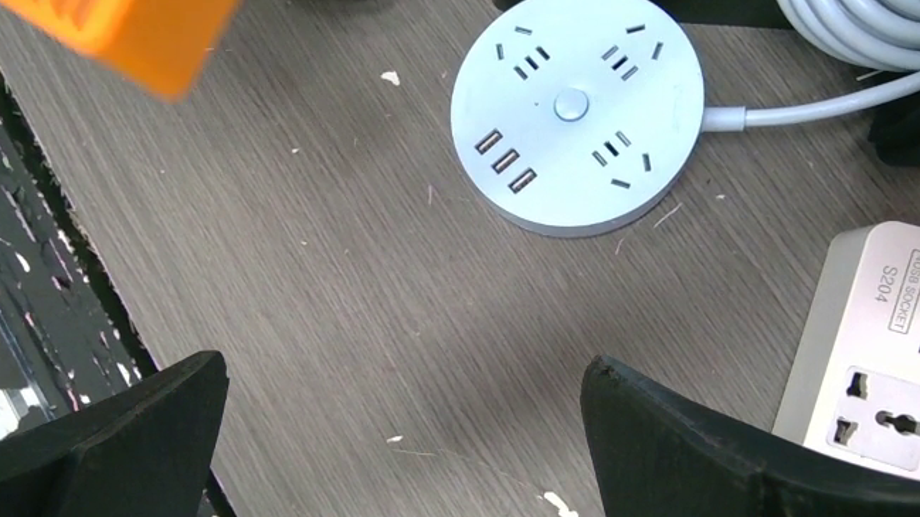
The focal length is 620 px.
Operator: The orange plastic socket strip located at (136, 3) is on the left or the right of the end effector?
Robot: left
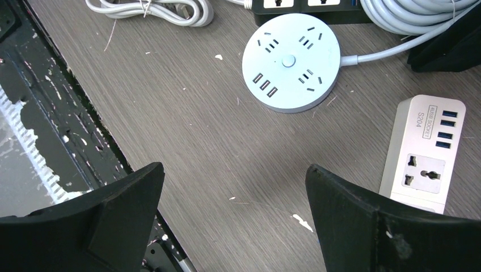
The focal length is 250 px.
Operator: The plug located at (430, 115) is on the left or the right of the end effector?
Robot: right
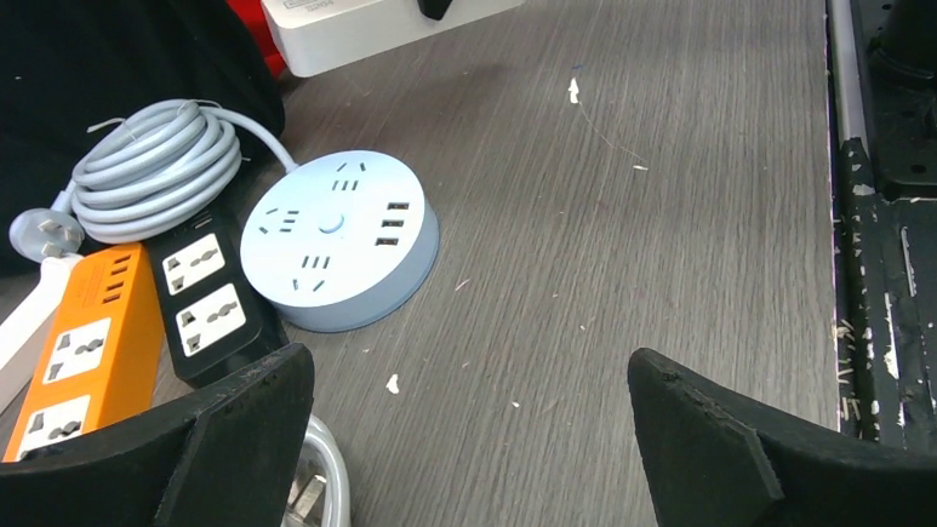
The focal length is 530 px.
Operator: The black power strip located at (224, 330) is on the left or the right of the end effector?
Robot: left
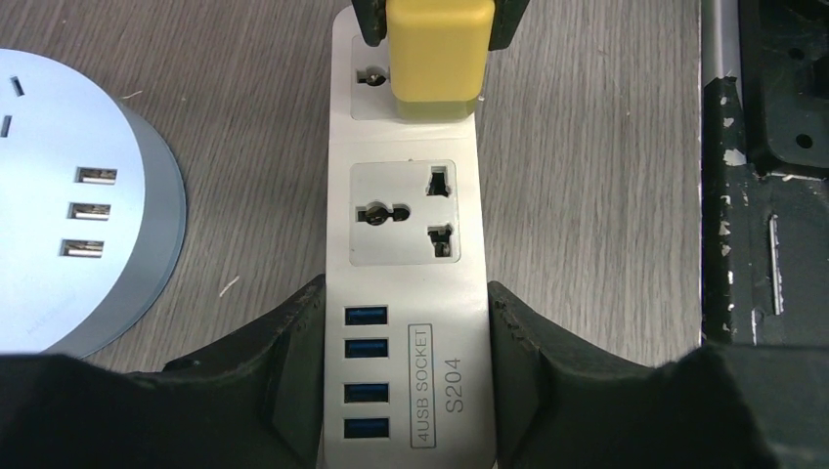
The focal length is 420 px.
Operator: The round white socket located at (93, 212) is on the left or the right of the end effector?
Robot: left
